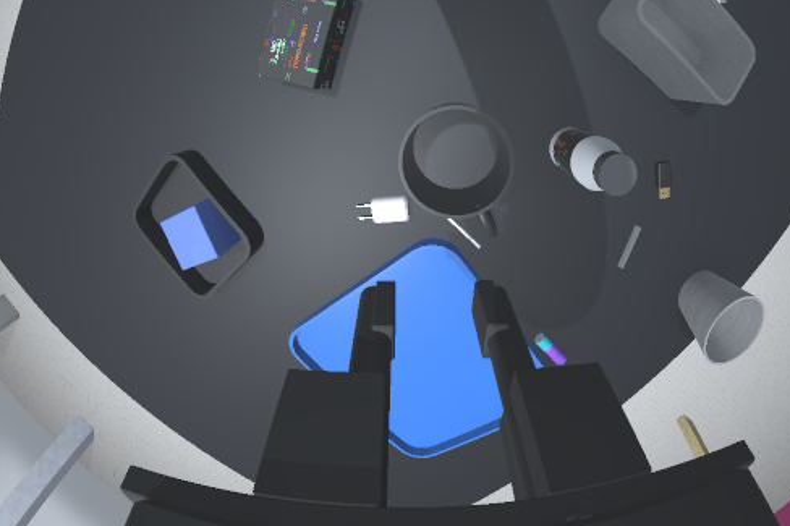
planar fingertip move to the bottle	13 cm to the right and 1 cm up
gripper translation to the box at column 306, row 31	9 cm to the left, 10 cm up and 23 cm forward
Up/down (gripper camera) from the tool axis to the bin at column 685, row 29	up
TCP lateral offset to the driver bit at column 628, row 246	23 cm to the right
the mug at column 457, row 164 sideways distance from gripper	4 cm to the right
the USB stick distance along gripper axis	22 cm
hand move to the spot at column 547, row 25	12 cm to the right, 11 cm up and 26 cm forward
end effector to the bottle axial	15 cm
